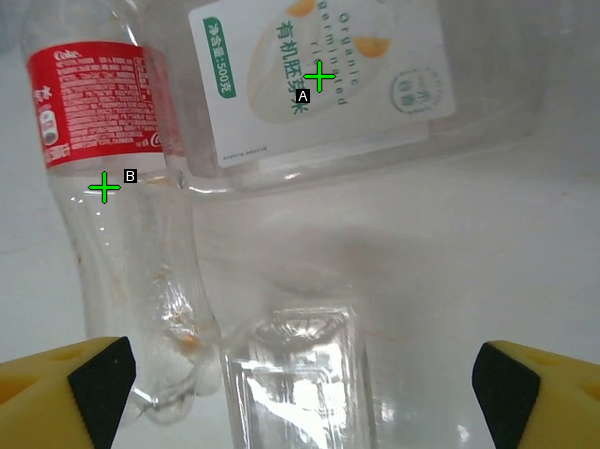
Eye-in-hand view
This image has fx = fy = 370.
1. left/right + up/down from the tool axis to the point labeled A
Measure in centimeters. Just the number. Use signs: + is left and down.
(-0.5, -6.1)
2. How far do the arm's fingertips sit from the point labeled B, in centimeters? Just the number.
10.7
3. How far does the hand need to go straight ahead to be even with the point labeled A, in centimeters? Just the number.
7.1
